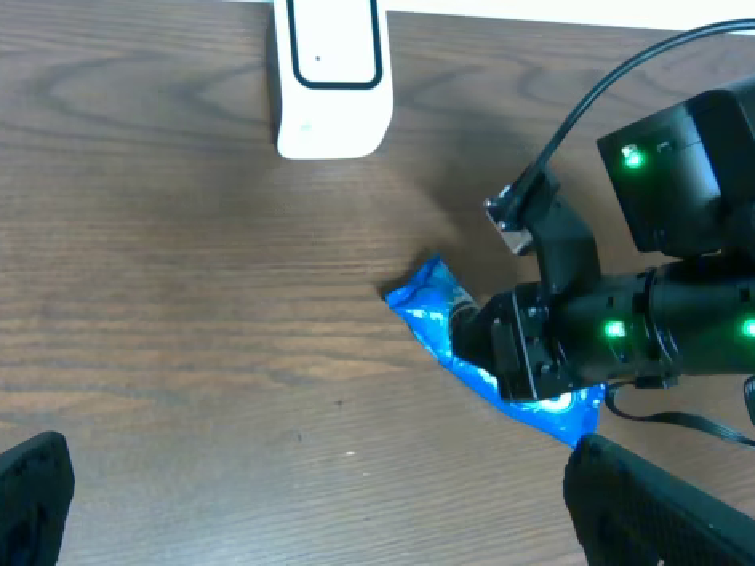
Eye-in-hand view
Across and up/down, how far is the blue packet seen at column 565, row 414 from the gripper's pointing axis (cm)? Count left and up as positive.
(-18.6, -18.8)
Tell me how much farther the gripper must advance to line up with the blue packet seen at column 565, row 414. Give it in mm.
232
